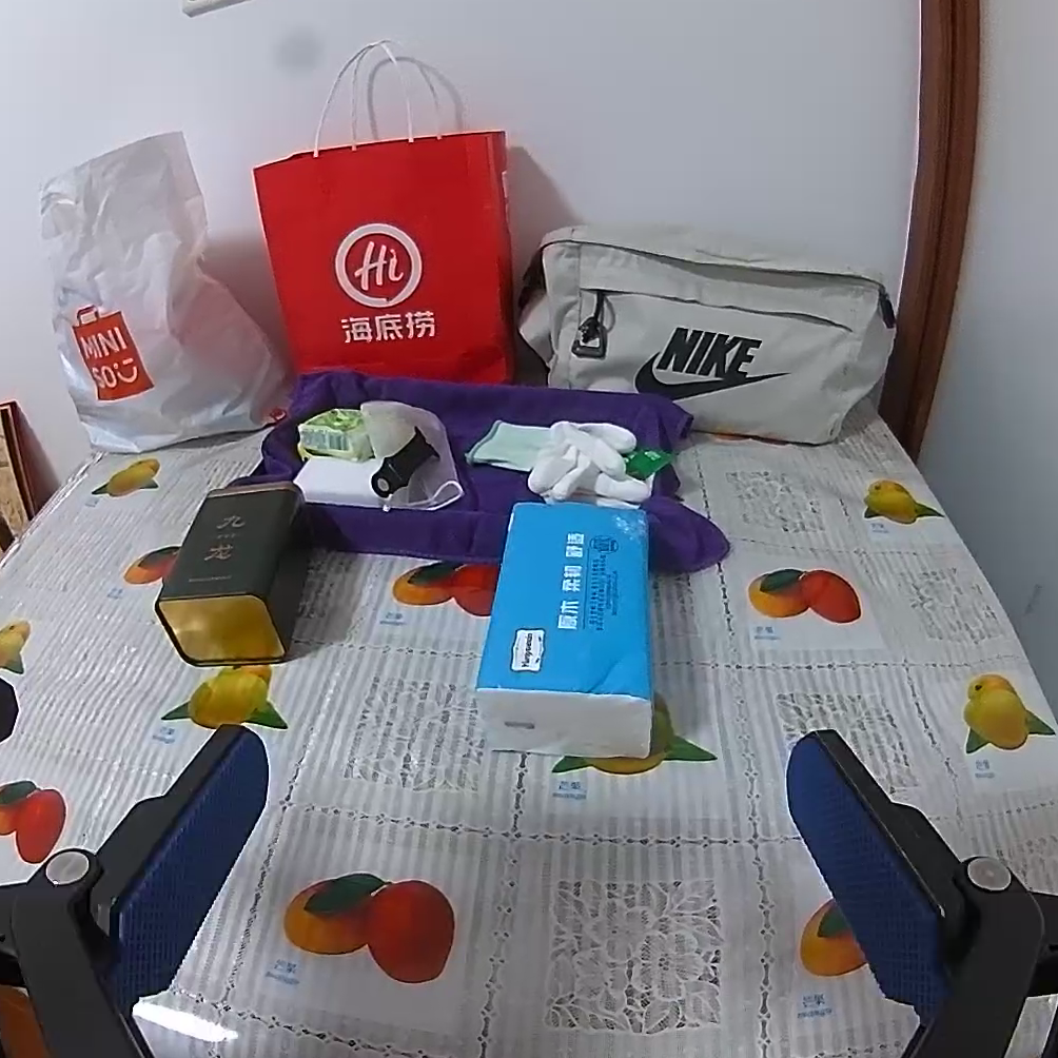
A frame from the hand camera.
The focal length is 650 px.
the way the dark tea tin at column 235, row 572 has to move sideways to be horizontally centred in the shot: right.
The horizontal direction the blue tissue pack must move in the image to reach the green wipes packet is left.
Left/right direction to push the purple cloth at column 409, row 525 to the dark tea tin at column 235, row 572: left.
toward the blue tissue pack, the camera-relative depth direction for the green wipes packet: closer
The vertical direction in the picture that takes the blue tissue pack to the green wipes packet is up.
